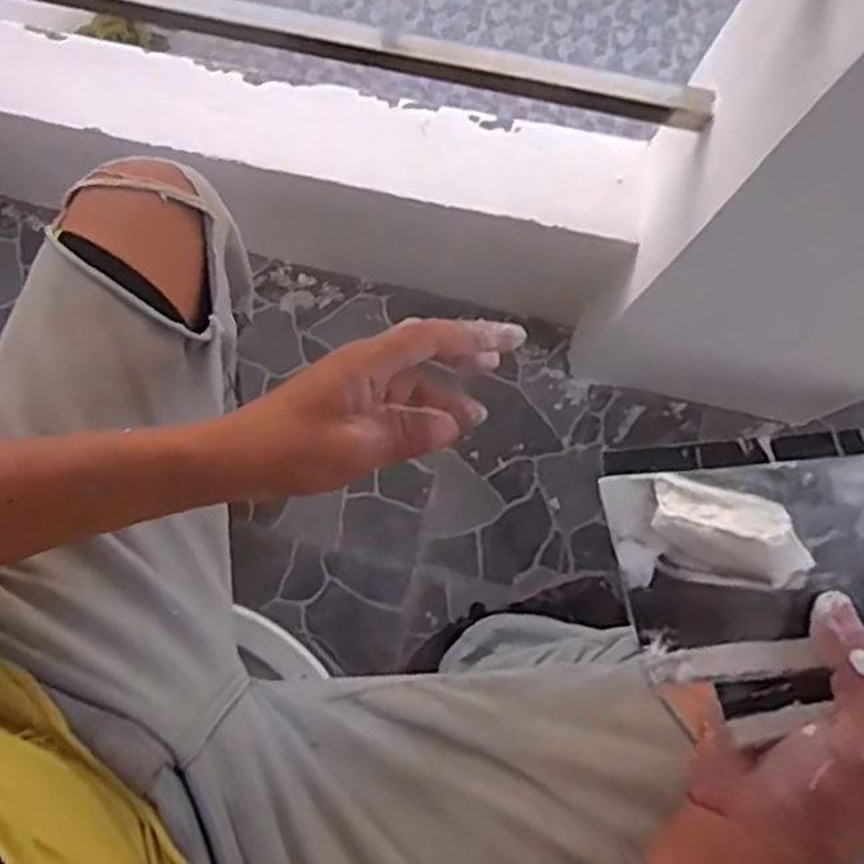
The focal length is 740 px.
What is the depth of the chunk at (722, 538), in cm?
34.0
